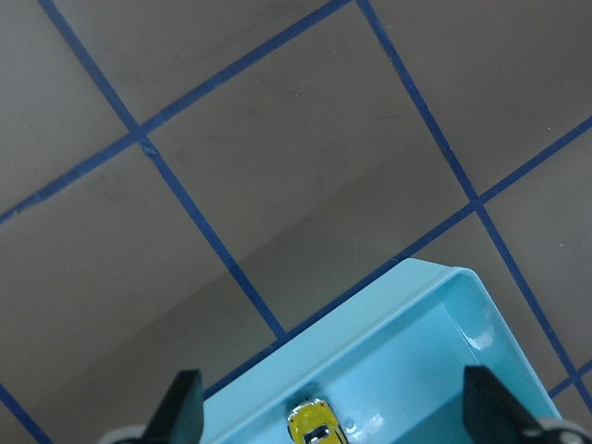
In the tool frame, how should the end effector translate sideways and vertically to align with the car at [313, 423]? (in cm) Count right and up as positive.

[0.1, -15.7]

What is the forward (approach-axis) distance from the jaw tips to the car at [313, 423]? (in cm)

23.7

